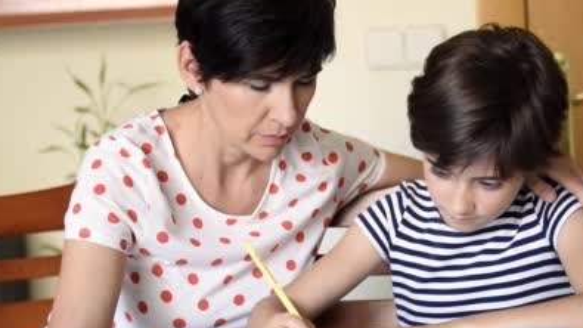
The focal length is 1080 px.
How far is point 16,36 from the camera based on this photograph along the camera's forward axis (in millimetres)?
3187

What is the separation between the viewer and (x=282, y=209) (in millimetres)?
1570

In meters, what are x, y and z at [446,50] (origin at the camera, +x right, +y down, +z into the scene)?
(0.19, -0.14, 1.36)

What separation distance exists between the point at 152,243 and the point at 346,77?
3.87 feet

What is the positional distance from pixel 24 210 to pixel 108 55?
60.3 inches

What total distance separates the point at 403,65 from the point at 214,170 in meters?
1.09

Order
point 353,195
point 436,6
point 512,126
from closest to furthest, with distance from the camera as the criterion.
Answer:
1. point 512,126
2. point 353,195
3. point 436,6

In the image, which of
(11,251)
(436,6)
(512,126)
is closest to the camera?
(512,126)

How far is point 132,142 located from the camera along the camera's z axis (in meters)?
1.46

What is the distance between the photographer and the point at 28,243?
3111 mm

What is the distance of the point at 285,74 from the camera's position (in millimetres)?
1349

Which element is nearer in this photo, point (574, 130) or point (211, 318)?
point (211, 318)

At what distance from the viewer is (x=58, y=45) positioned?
3165 millimetres

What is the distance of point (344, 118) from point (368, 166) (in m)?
0.87

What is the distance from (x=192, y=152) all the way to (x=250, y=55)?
24 cm

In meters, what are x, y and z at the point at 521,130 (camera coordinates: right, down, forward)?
(0.28, -0.04, 1.29)

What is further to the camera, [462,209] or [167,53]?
[167,53]

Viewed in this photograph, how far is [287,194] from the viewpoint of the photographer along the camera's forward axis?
1.58 meters

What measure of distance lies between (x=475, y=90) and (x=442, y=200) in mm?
143

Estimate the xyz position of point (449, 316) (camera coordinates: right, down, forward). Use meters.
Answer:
(0.21, 0.20, 1.44)

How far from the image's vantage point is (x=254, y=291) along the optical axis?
153 centimetres

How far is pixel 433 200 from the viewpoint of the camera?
1.41m
